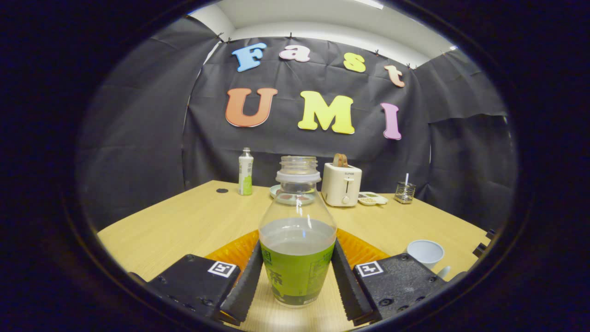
* **depth separation the green label at (299,275) to the cream toaster at (341,184):** 16.7 inches
* **closer to viewer the small white dish at (373,198) vs the orange ribbed coaster at (364,251):** the orange ribbed coaster
* **sensor-to-light wooden table at (193,221) distance:** 10.8 inches
* **the slim white-and-green bottle at (245,172) camera range:** 22.9 inches
